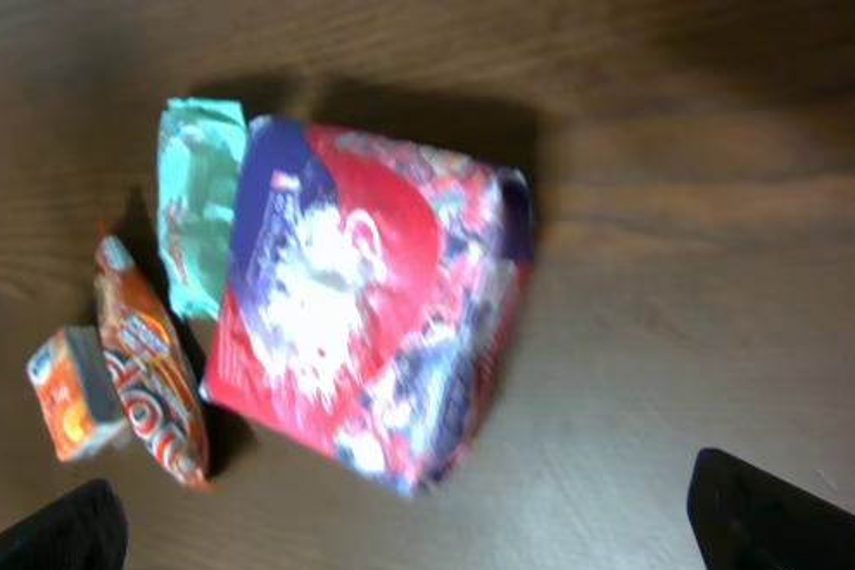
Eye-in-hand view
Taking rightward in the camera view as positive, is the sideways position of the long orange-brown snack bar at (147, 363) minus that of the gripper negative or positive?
negative
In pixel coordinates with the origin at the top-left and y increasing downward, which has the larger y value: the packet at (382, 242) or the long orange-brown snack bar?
the long orange-brown snack bar
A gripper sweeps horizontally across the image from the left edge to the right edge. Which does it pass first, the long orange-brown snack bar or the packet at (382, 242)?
the long orange-brown snack bar
